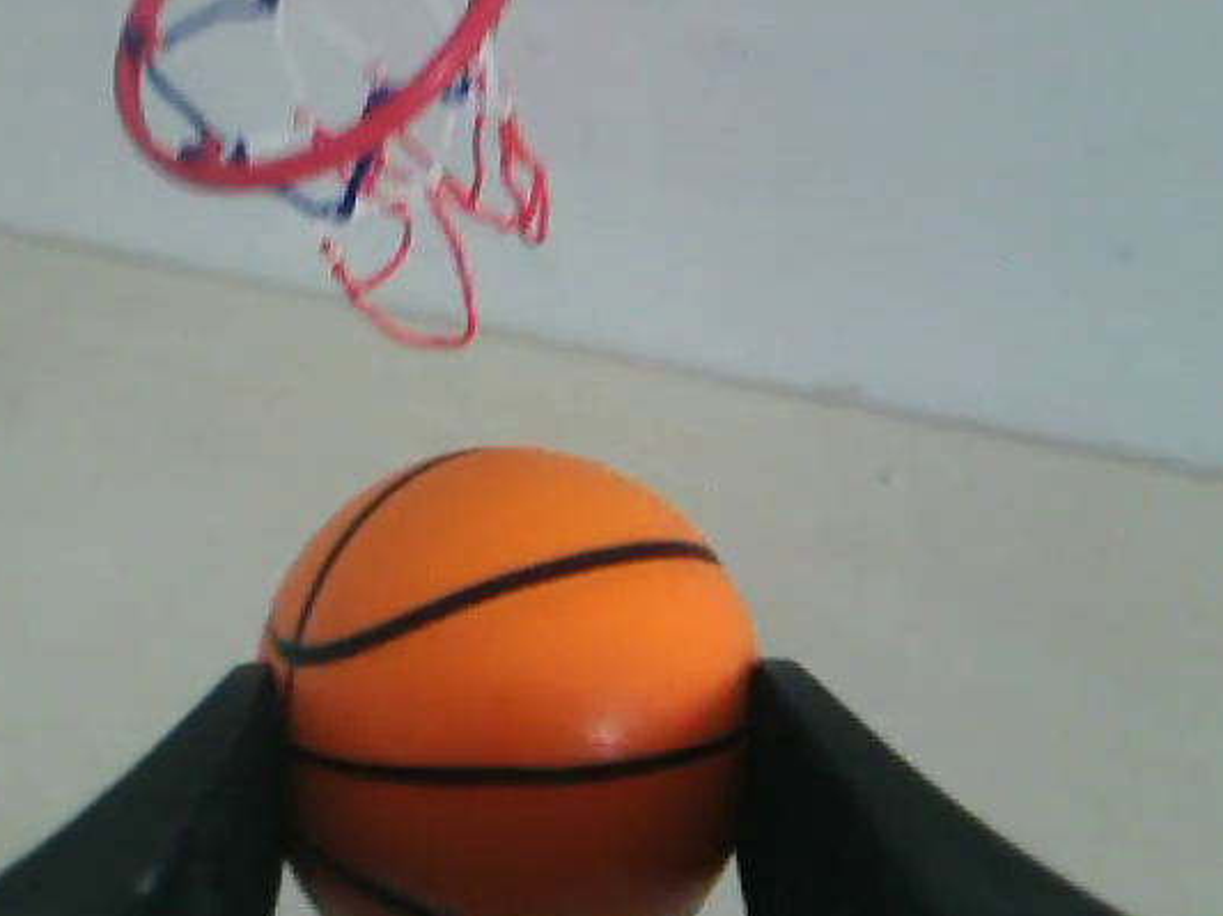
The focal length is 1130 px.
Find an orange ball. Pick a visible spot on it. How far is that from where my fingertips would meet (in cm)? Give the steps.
Where the fingertips would meet: pixel (510, 744), depth ≈ 12.0 cm
Orange ball: pixel (510, 646), depth ≈ 10.0 cm
Ahead = object depth - fingertip depth = 10.0 - 12.0 = -2.0 cm
Right of the fingertips ≈ 0.0 cm
Down from the fingertips ≈ -1.4 cm
Distance = √(ahead² + right² + down²) = √((-2.0)² + 0.0² + (-1.4)²) = 2.4 cm
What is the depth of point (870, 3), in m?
0.282
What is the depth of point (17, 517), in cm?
52.8
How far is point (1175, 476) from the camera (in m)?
0.362
